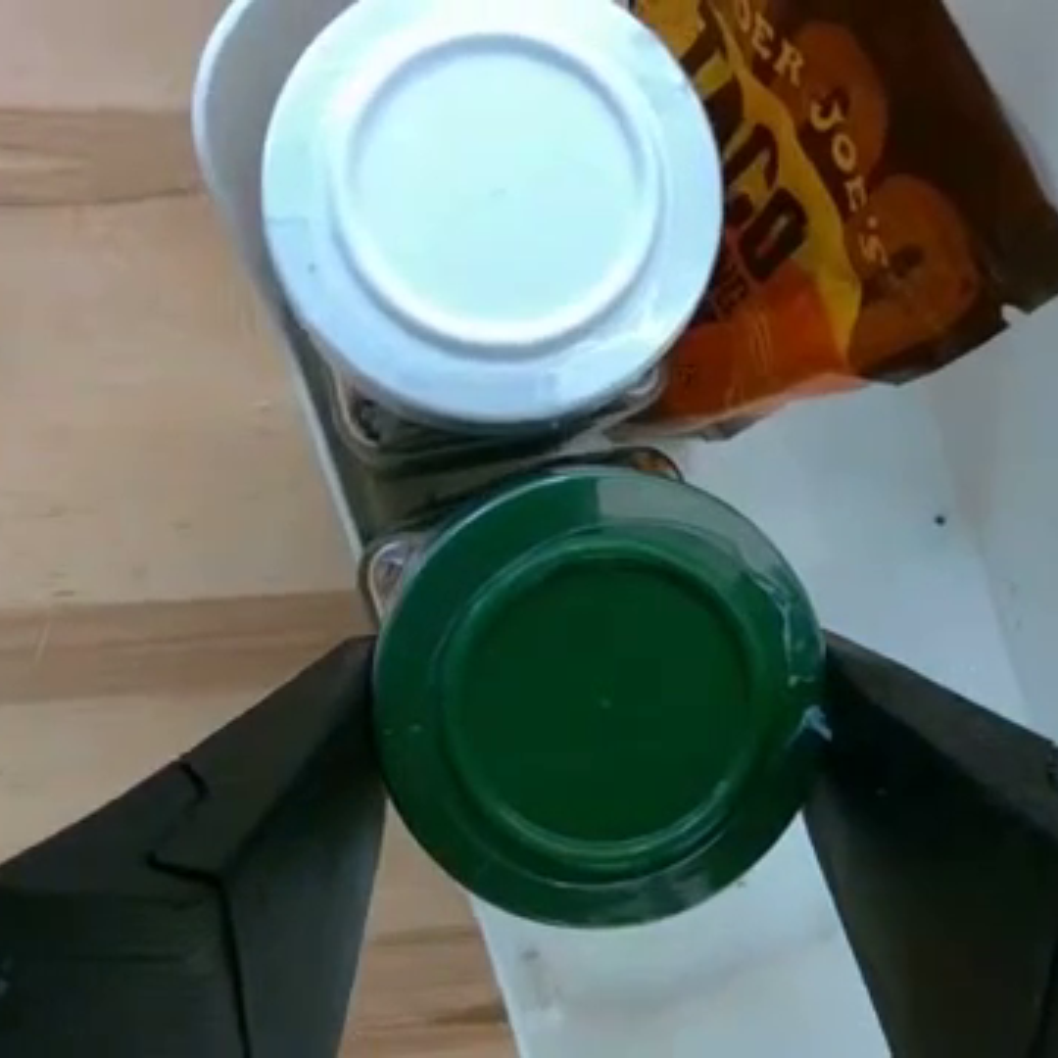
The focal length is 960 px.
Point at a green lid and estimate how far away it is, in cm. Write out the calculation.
Position in the image: (592, 697)
Edges: (598, 465), (598, 927)
Size in the image = 927 - 465 = 462 px
Actual size ≈ 4.4 cm
Depth = focal length · actual size / size in the image = 960 · 4.4 / 462 = 9.1 cm
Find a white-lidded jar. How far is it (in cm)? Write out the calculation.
Position in the image: (495, 201)
Edges: (263, 221), (721, 221)
Size in the image = 721 - 263 = 458 px
Actual size ≈ 4.3 cm
Depth = focal length · actual size / size in the image = 960 · 4.3 / 458 = 9.0 cm
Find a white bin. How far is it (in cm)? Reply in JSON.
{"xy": [1050, 530], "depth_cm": 20.0}
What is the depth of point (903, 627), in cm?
21.1
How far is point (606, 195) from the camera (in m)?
0.09
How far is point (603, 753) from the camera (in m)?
0.09
